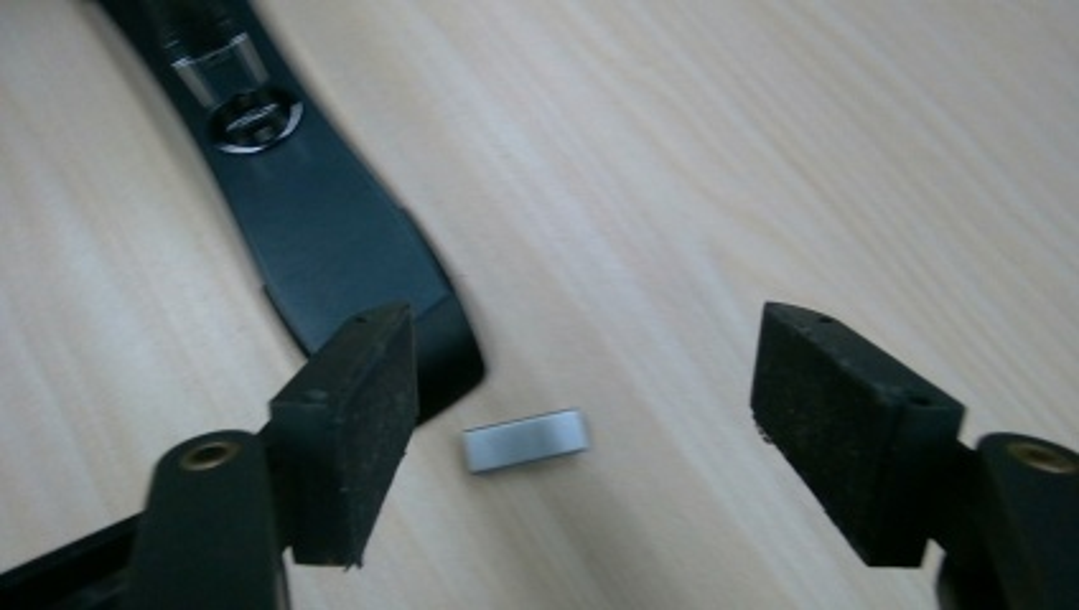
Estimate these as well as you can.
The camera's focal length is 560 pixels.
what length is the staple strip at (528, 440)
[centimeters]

roughly 3.6 centimeters

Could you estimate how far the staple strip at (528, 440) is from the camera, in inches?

roughly 6.3 inches

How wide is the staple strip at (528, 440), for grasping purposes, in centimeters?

roughly 1.1 centimeters

